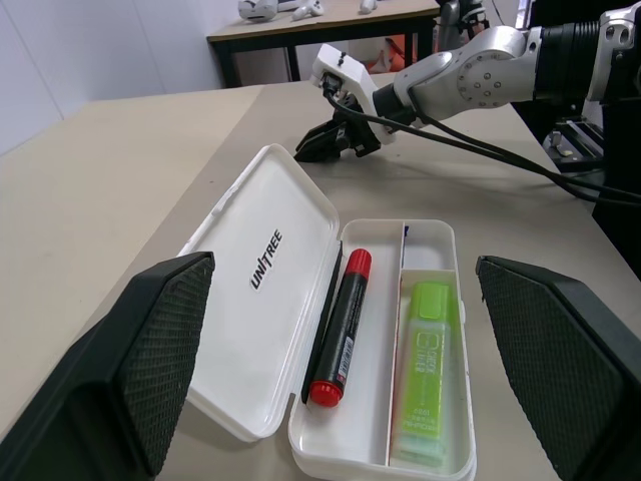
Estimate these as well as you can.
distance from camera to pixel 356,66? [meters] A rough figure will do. Roughly 0.39 m.
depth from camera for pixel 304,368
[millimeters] Depth: 219 mm.
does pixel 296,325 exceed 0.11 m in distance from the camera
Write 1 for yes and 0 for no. 1
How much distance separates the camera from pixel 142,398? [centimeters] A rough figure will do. It's 6 cm away.
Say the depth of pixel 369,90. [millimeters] About 391 mm.
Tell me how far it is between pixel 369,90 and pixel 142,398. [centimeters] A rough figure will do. About 38 cm.
